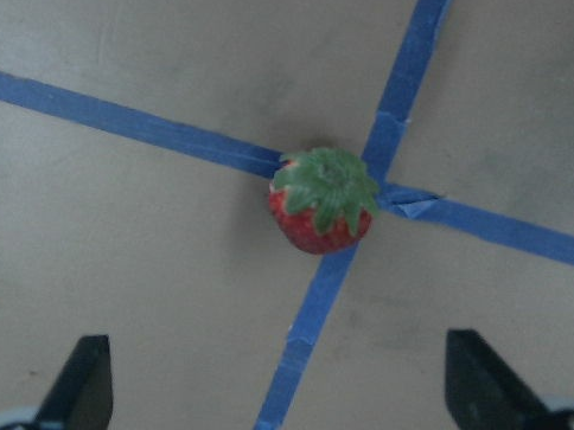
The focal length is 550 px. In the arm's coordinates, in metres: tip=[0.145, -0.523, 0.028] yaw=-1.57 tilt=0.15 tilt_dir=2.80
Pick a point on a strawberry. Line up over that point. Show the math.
Strawberry: pixel (323, 201)
Spot straight below the gripper: (273, 289)
Gap right in the image: about 0.014 m
Gap up in the image: about 0.043 m
Image right, in the arm's axes = (cos(yaw), sin(yaw)) = (cos(-1.57), sin(-1.57)) = (0.001, -1.000)
Image up, in the arm's axes = (-sin(yaw), cos(yaw)) = (1.000, 0.001)
Move = gap right * image right + gap up * image up = 0.014 * (0.001, -1.000) + 0.043 * (1.000, 0.001) = (0.043, -0.014) m
Goal = tip + move = (0.145, -0.523) + (0.043, -0.014) = (0.188, -0.537) m
Distance to move = sqrt(0.043^2 + (-0.014)^2) = 0.045 m
Lined up already (within 0.02 m)? 0.045 >= 0.02, so no
